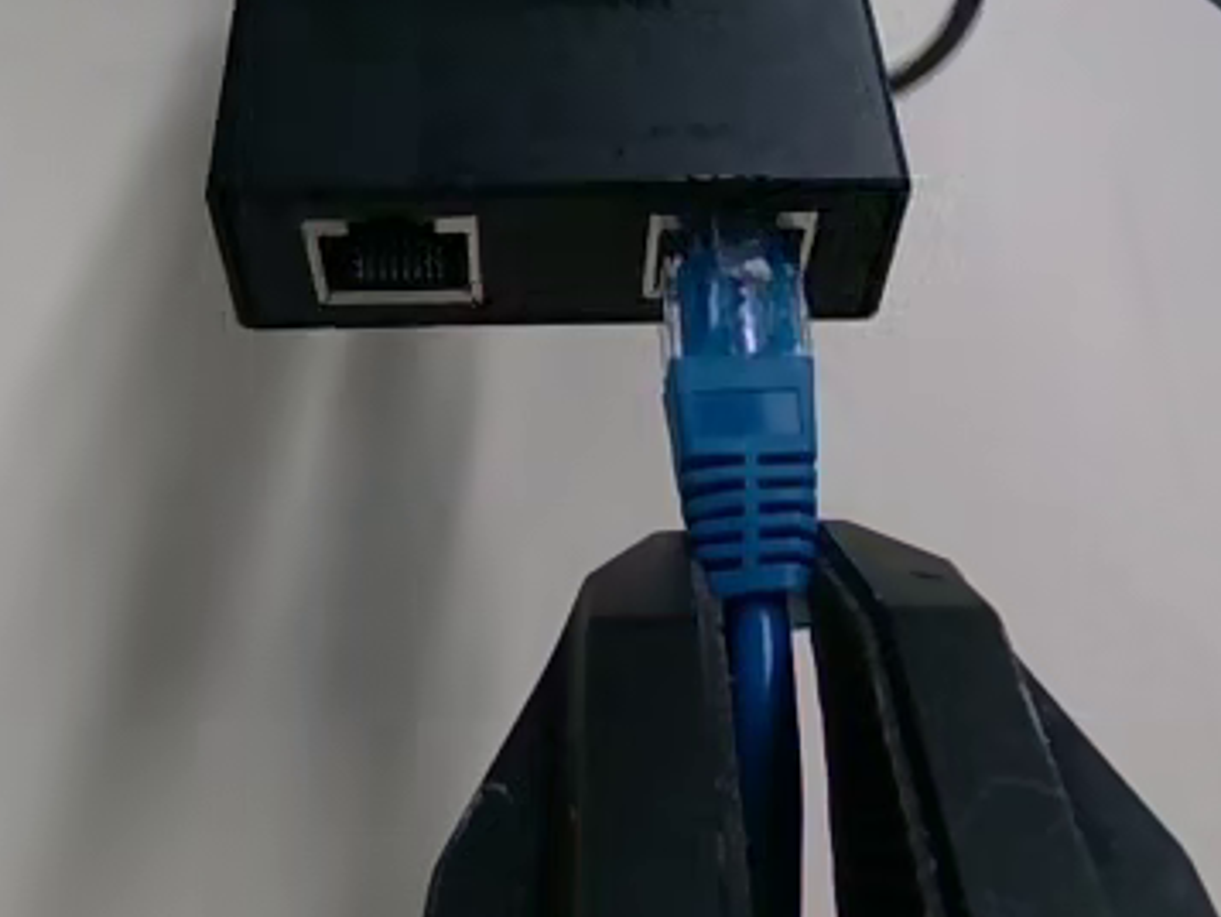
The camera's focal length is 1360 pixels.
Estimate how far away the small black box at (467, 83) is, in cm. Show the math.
True size: about 6.5 cm
Edges: (224, 83), (880, 83)
Size in pixels = 880 - 224 = 656 px
Distance from the camera = focal length * true size / size in pixels = 1360 * 6.5 / 656 = 13.5 cm
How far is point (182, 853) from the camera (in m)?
0.18
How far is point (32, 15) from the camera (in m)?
0.25
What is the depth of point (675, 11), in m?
0.14
